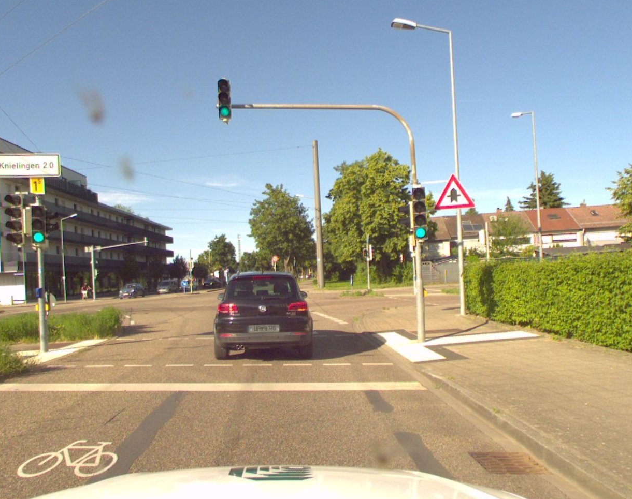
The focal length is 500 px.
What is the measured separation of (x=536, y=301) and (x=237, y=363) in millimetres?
6567

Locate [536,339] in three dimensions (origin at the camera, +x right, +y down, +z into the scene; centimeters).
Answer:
(425, 175, 1028)

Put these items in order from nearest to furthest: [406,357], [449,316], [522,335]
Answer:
[406,357], [522,335], [449,316]

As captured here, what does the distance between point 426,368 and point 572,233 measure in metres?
62.2

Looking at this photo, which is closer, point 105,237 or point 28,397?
point 28,397

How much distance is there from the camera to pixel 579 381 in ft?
21.2

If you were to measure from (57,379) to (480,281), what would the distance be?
1074cm

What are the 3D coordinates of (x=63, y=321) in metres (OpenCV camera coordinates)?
(-7.56, 2.12, 14.14)

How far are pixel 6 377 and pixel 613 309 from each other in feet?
31.7

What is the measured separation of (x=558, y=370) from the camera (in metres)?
7.16

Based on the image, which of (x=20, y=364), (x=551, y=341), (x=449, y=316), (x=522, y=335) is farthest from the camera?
(x=449, y=316)

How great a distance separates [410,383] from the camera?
7.25m

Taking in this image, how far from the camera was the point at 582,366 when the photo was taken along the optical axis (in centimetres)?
740

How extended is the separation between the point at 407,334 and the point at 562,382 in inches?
235

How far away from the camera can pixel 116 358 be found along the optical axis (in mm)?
9311

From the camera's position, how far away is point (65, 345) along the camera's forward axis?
1156 cm

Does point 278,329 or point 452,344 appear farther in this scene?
point 452,344

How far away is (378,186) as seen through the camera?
136 feet

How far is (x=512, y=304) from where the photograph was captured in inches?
482

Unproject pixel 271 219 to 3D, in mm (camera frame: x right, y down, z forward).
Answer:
(-5559, -3496, 59030)

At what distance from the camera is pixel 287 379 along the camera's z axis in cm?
744

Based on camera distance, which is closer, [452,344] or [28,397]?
[28,397]

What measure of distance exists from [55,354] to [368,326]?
802cm
